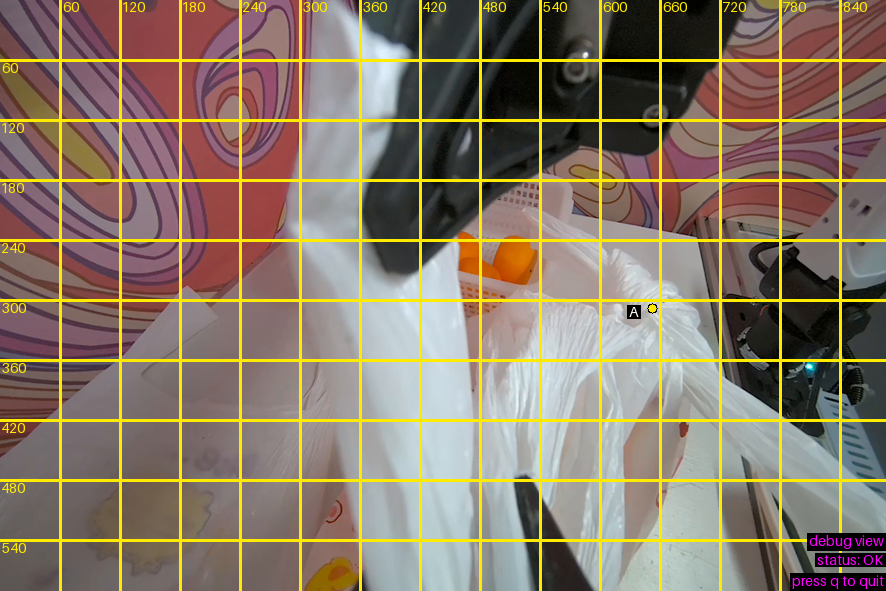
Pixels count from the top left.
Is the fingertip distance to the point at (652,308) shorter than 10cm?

Nope.

